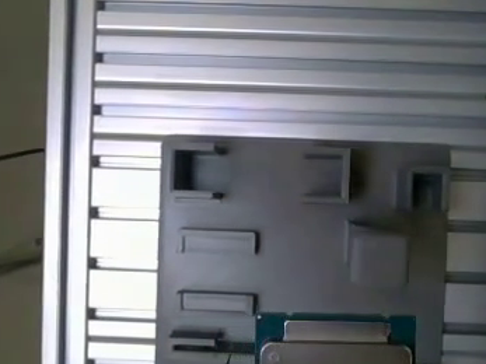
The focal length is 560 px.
> I need to know: is the tray near [304, 286] over 700 millimeters from the camera? (Y/N)
N
> More than 200 millimeters between the camera and point [481, 290]? (Y/N)
Y
> Looking at this photo, what's the depth of point [212, 10] in millimetres?
436
